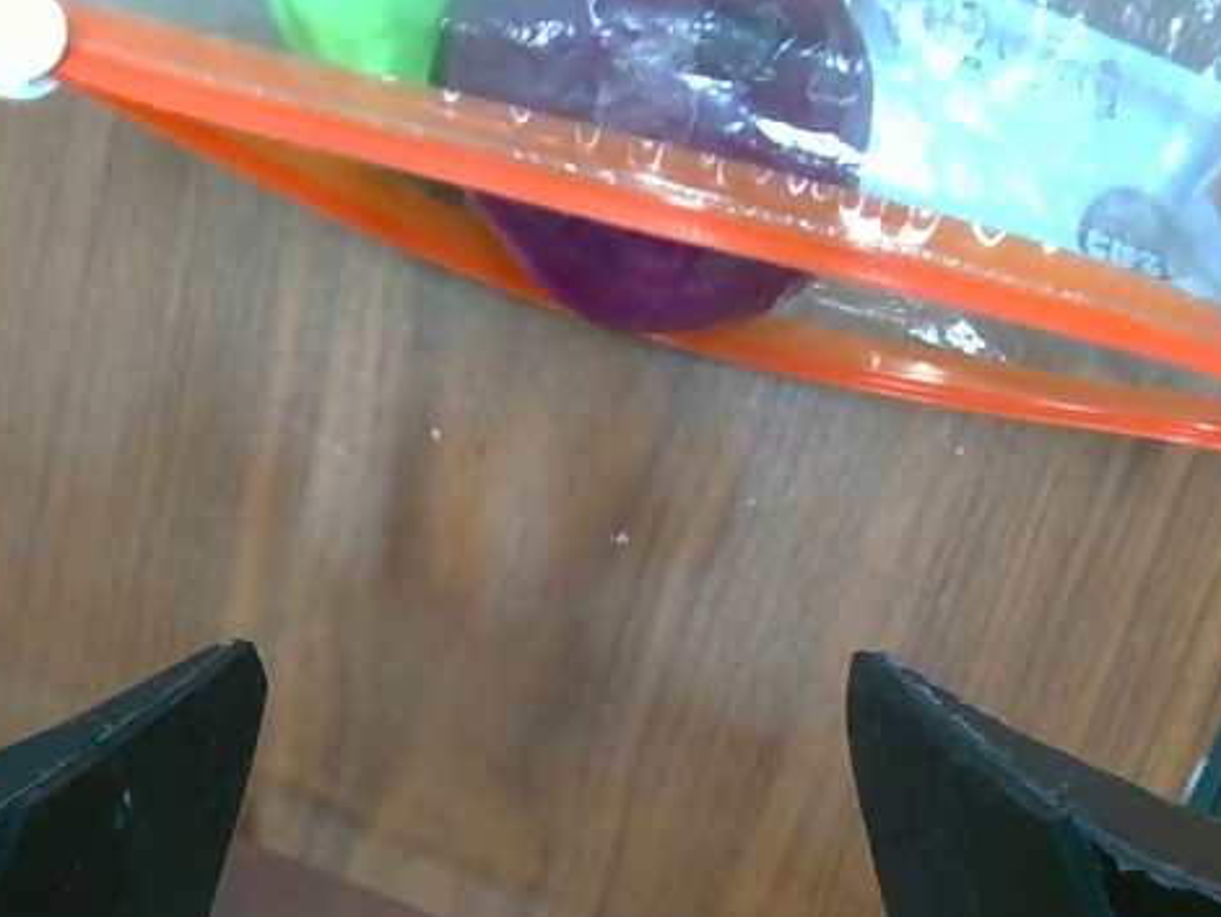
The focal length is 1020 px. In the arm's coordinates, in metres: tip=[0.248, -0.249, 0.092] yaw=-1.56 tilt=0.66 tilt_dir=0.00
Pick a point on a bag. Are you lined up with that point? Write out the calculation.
Bag: pixel (996, 144)
Where the gripper would land if lowered vertically: (563, 549)
Error right in the picture ~ 0.091 m
Error up in the picture ~ 0.088 m
Picture right, in the arm's axes = (cos(yaw), sin(yaw)) = (cos(-1.56), sin(-1.56)) = (0.011, -1.000)
Picture up, in the arm's axes = (-sin(yaw), cos(yaw)) = (1.000, 0.011)
Move = error right * picture right + error up * picture up = 0.091 * (0.011, -1.000) + 0.088 * (1.000, 0.011) = (0.089, -0.090) m
New position = tip + move = (0.248, -0.249) + (0.089, -0.090) = (0.337, -0.339) m
Length of the move = sqrt(0.089**2 + (-0.090)**2) = 0.127 m
Lined up (within 0.02 m)? 0.127 >= 0.02, so no
